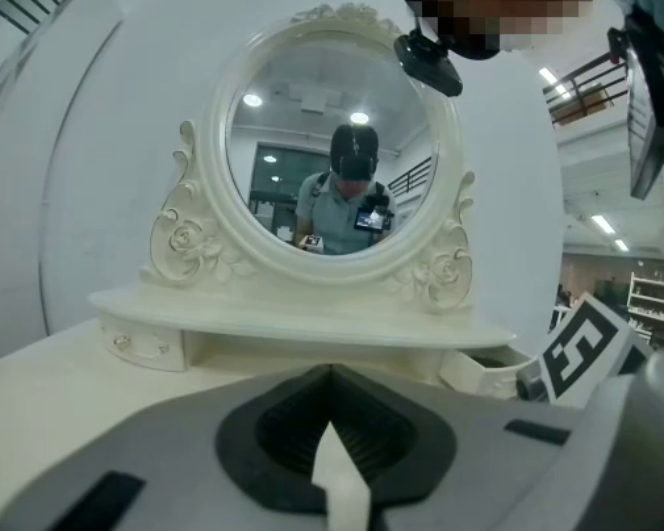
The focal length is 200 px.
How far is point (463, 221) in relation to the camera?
14.70 inches

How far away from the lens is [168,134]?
0.273 m

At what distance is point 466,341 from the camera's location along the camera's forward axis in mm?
254

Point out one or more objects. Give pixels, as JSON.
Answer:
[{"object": "oval ornate-framed mirror", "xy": [333, 157]}]

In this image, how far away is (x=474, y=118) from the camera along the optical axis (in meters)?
0.385

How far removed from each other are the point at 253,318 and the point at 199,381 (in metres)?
0.117

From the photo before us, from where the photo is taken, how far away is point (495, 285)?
43.7cm

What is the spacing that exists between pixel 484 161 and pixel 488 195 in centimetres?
9.0

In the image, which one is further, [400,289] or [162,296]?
[400,289]

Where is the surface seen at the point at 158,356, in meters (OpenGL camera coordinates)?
(-0.235, -0.125, -0.201)

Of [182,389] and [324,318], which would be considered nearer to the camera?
[182,389]

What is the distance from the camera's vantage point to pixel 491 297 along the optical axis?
438mm

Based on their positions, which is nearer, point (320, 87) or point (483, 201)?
point (483, 201)

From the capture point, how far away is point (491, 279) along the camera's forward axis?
17.06 inches

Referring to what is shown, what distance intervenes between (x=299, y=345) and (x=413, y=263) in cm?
26.4

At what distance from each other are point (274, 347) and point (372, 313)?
191mm

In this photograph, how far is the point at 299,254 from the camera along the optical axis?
0.324 meters

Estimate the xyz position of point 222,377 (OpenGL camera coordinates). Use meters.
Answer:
(-0.152, -0.158, -0.233)
